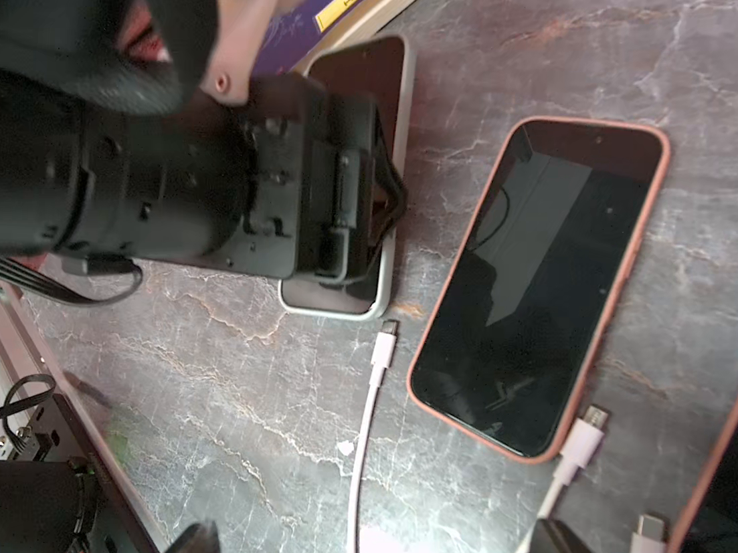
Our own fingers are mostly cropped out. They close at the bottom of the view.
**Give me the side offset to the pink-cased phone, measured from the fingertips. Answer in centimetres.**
Right: 7.8 centimeters.

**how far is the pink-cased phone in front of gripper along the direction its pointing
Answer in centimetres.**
12.3 centimeters.

